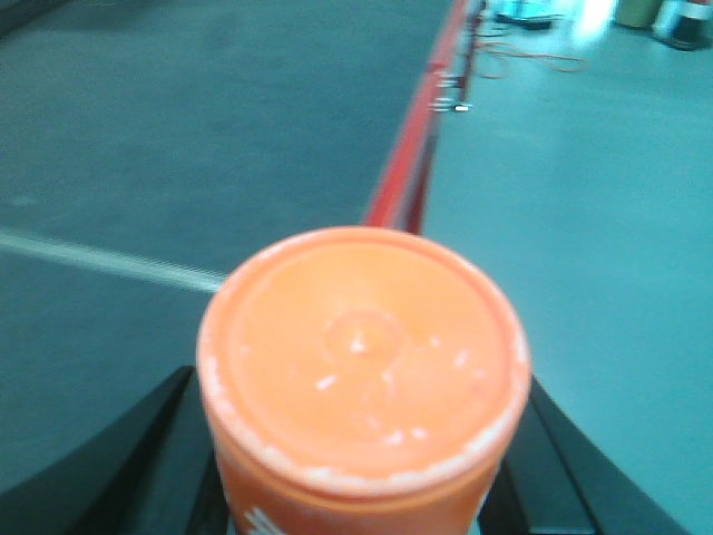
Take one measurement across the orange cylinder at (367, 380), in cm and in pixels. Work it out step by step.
Real span ≈ 4.9 cm
Edges: (199, 380), (529, 380)
Apparent span = 529 - 199 = 330 px
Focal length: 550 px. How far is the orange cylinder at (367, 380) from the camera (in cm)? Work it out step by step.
Distance from the camera = focal length * real span / apparent span = 550 * 4.9 / 330 = 8.2 cm
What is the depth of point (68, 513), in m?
0.07
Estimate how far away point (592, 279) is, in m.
2.21
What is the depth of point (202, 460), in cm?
8.9
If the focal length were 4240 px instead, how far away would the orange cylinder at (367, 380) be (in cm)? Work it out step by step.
Distance from the camera = focal length * real span / apparent span = 4240 * 4.9 / 330 = 63.0 cm
